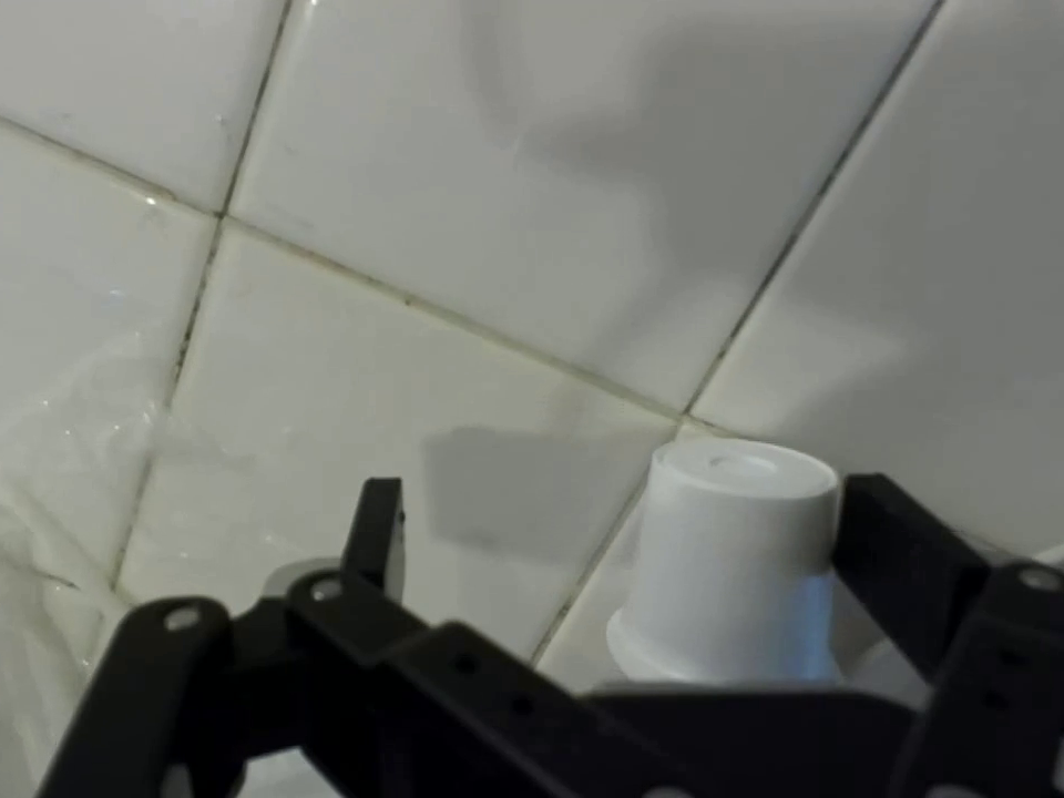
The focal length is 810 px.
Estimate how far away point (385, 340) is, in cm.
18.1
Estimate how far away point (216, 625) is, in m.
0.11
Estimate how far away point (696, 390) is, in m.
0.18
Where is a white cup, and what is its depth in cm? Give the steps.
Pixel: (730, 565)
Endpoints: (634, 557), (830, 560)
Size in pixels = √((830 − 634)² + (560 − 557)²) = 196 px
True size ≈ 3.8 cm
Distance = focal length × true size / size in pixels = 810 × 3.8 / 196 = 15.7 cm
